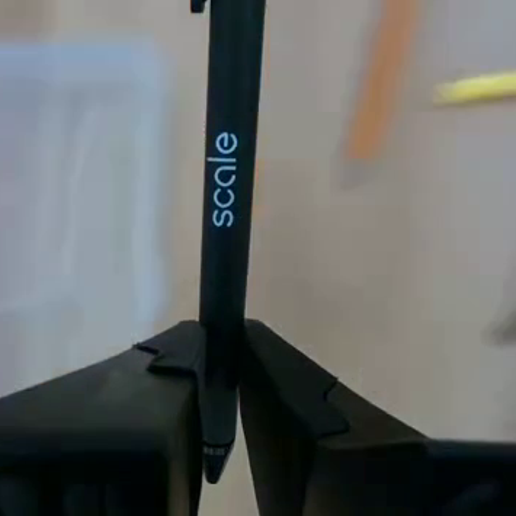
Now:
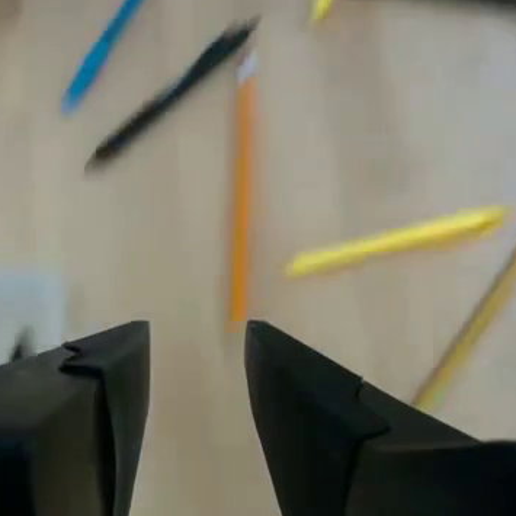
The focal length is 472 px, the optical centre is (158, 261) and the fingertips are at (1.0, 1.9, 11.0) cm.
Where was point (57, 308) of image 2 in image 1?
[154, 103]
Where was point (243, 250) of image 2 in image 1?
[388, 61]
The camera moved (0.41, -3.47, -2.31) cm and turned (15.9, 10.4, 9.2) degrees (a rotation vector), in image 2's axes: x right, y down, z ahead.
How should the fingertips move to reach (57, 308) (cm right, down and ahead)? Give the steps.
In image 1: (154, 103)
Lens distortion: small
With the camera's turn undone = (154, 103) rotated by (-15.9, -10.4, -9.2) degrees = (55, 247)
Parallax in y = 247 − 308 = -61 px
Pixels from centre = 247 − 261 = -14 px
Depth = (focal length × move down − pixels from centre × move ahead) ÷ parallax = (472 × (-3.47) − (-14) × (-2.31)) ÷ (-61) = (-1637.84 − 32.34) ÷ (-61) = -1670.18 ÷ (-61) = 27.4 cm
Right of the camera = (x − centre x) × depth ÷ focal length = (57 − 158) × 27.4 ÷ 472 = -5.9 cm
Down from the camera = (y − centre y) × depth ÷ focal length = (308 − 261) × 27.4 ÷ 472 = 2.7 cm
Offset = (right, down, depth) − fingertips = (-5.9, 2.7, 27.4) − (1.0, 1.9, 11.0) = (-6.9, 0.8, 16.4) cm
Between the fingers? no
